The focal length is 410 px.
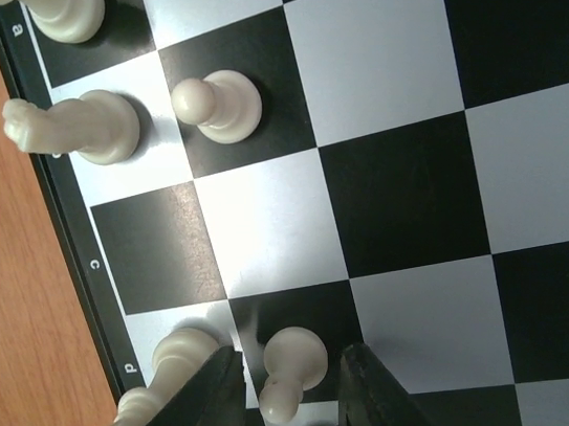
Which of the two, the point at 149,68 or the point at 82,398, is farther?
the point at 82,398

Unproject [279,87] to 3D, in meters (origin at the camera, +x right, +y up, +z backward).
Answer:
(-0.001, 0.028, -0.093)

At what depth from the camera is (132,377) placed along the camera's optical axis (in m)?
0.118

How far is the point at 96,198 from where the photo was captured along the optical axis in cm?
10.9

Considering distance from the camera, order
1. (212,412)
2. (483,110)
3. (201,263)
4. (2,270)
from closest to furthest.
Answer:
1. (212,412)
2. (483,110)
3. (201,263)
4. (2,270)

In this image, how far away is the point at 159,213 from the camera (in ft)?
0.345

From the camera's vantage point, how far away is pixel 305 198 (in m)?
0.096

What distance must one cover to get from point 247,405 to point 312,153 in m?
0.070

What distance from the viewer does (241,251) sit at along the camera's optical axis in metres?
0.102

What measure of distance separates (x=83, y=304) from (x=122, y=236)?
0.084ft

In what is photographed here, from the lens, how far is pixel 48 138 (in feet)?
0.256

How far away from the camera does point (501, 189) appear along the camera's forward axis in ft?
0.281

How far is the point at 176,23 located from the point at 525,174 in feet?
0.275

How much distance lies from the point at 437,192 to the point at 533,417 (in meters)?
0.058

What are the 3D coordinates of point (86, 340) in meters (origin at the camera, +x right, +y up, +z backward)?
(-0.069, -0.044, -0.141)

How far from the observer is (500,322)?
0.298ft

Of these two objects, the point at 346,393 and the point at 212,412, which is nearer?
the point at 212,412

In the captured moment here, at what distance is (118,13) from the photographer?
9.8cm

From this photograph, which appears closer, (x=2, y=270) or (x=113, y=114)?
(x=113, y=114)

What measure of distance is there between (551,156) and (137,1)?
9.8 cm

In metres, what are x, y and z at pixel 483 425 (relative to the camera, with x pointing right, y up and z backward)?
(0.048, -0.051, -0.096)

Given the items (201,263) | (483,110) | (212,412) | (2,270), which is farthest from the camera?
(2,270)

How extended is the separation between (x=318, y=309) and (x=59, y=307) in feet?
0.313
